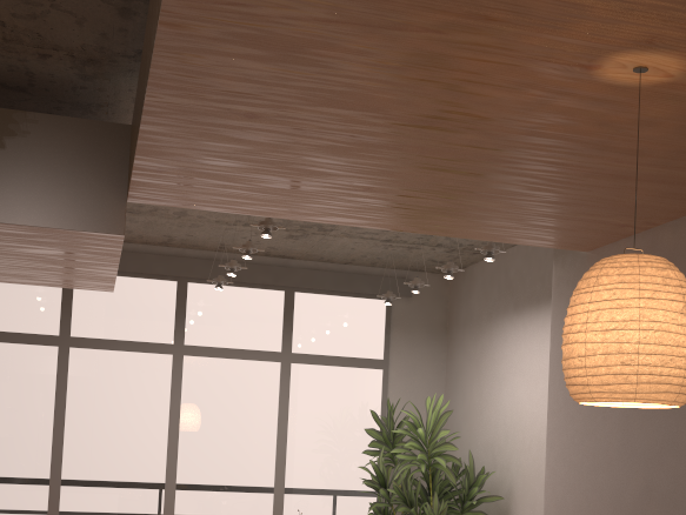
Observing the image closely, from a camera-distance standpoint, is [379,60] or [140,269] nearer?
[379,60]

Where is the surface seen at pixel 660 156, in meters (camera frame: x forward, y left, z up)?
(4.12, -1.25, 0.39)

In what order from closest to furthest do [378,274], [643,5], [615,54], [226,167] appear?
[643,5] < [615,54] < [226,167] < [378,274]

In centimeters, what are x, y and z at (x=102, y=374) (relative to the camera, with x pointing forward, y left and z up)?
(952, 219, -107)

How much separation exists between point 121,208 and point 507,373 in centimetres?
438

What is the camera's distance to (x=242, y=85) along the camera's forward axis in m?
3.61

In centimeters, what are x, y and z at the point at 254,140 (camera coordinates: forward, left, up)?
(423, 35, 46)

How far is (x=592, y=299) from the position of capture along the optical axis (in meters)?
3.00

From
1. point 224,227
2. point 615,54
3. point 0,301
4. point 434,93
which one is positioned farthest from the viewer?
point 0,301

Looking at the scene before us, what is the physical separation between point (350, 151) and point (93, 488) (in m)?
6.07

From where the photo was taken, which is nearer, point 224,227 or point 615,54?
point 615,54

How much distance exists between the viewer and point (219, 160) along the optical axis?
4.55 meters

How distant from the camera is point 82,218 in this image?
535 cm

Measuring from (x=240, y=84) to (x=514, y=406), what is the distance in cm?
555

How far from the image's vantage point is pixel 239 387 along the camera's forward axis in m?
9.80

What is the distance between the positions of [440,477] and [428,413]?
0.84m

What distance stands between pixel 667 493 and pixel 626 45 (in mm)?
2589

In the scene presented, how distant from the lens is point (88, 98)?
18.9 ft

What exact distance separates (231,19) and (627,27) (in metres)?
1.11

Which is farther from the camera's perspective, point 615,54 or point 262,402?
point 262,402

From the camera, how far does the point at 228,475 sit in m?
9.62

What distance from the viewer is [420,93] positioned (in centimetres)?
358

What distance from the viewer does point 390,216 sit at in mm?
5409
